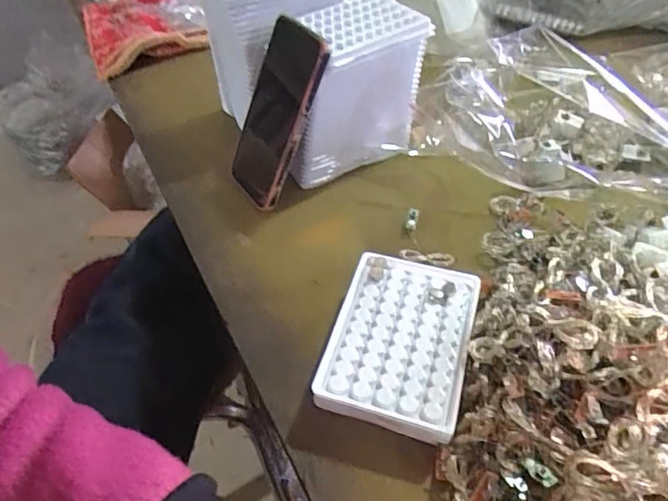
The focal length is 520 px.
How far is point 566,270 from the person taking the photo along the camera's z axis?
0.40 meters

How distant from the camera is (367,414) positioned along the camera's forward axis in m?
0.34

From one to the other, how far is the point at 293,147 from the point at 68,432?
0.925 ft

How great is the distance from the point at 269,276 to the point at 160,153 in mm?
227

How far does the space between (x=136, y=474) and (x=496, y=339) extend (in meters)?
0.24

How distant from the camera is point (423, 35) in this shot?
1.604 feet

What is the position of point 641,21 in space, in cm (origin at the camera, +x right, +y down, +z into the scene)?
(39.9, -29.8, 67.7)

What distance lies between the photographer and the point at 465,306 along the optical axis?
392mm

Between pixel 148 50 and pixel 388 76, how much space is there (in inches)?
16.10

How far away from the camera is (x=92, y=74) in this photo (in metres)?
1.60

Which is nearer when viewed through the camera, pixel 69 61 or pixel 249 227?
pixel 249 227

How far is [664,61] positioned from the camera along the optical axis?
535mm

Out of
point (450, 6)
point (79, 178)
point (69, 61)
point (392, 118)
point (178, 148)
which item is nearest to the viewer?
point (392, 118)

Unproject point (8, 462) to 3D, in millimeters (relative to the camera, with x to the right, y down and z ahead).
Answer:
(-180, 117, 289)

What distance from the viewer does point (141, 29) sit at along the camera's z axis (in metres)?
0.74

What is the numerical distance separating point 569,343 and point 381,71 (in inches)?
10.70

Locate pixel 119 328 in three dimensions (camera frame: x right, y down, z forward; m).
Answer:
(-0.225, 0.082, 0.547)

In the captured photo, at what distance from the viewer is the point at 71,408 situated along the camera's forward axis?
328mm

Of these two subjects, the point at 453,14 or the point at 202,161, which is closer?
the point at 202,161

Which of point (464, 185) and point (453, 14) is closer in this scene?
point (464, 185)

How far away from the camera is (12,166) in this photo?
5.631 feet

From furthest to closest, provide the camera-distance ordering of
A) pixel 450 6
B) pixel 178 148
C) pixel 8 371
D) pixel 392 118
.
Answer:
1. pixel 450 6
2. pixel 178 148
3. pixel 392 118
4. pixel 8 371
